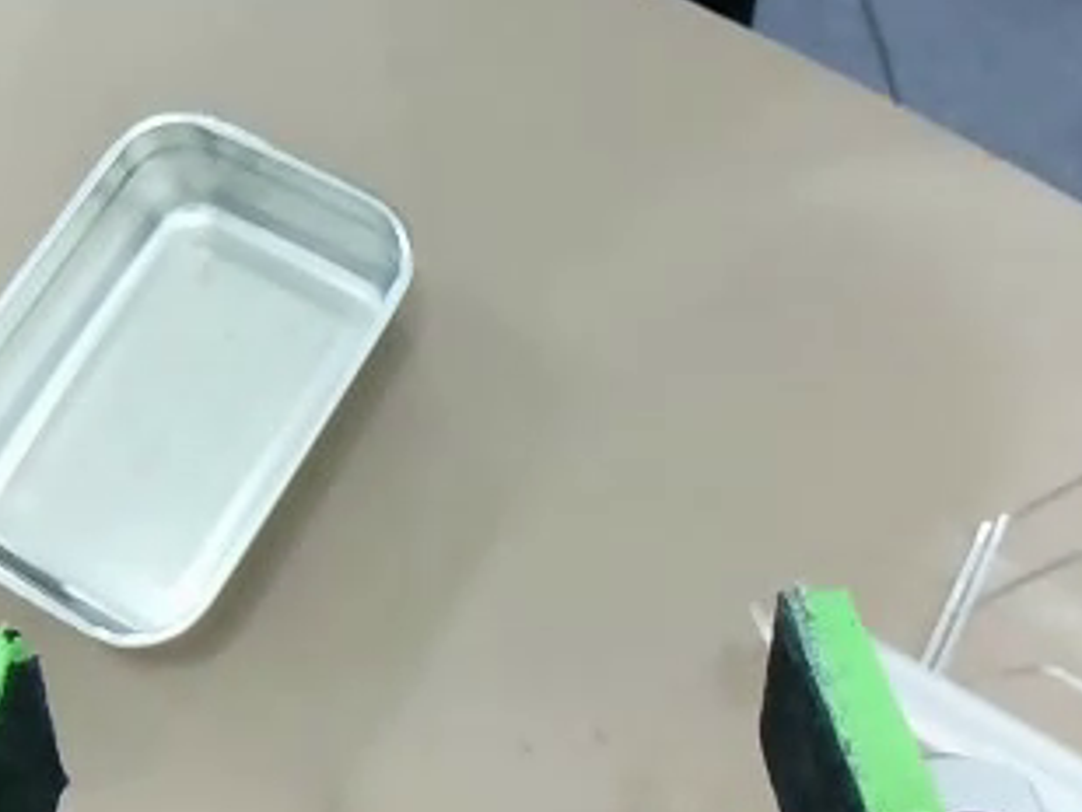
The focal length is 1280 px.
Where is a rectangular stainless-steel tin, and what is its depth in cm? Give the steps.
Position in the image: (131, 407)
Opposite edges: (15, 587), (287, 159)
Size in pixels = √((287 − 15)² + (587 − 159)²) = 507 px
True size ≈ 19.1 cm
Depth = focal length × true size ÷ size in pixels = 1280 × 19.1 ÷ 507 = 48.2 cm
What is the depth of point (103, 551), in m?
0.469
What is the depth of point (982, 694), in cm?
43.1
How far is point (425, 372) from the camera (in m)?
0.493
